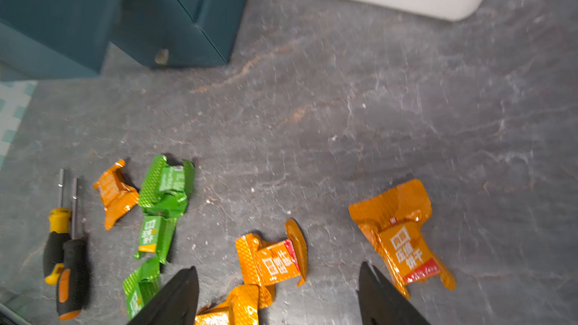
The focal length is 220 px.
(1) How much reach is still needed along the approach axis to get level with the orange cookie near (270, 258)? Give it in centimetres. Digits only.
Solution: 9.5
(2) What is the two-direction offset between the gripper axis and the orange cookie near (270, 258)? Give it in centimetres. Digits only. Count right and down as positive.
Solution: (-0.5, 9.3)
